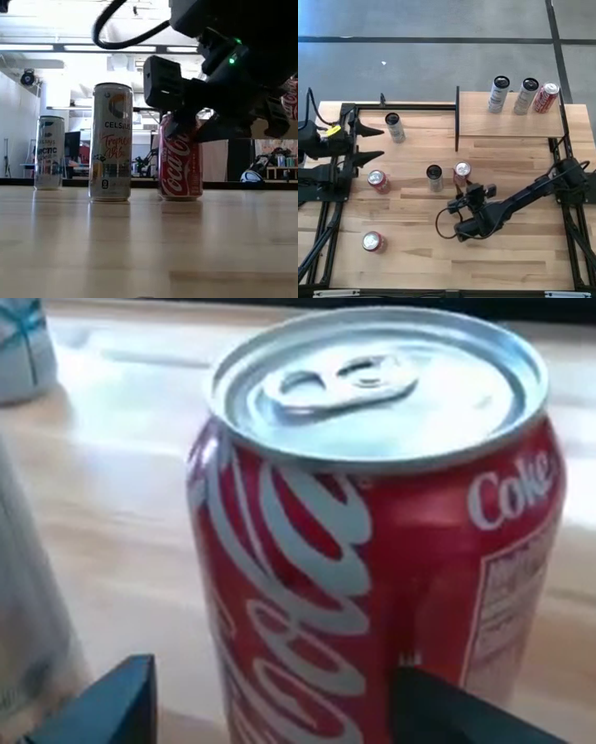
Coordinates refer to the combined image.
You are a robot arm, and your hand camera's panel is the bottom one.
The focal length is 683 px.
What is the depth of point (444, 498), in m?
0.095
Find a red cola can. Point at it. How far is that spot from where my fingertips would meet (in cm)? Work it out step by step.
Where the fingertips would meet: pixel (292, 687), depth ≈ 10.9 cm
Red cola can: pixel (383, 573), depth ≈ 9.7 cm
Forward = object depth − fingertip depth = 9.7 − 10.9 = -1.2 cm
Right of the fingertips ≈ 1.2 cm
Down from the fingertips ≈ -1.8 cm
Distance = √(forward² + right² + down²) = √((-1.2)² + 1.2² + (-1.8)²) = 2.5 cm
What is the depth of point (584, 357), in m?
0.358
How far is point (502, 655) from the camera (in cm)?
11.5
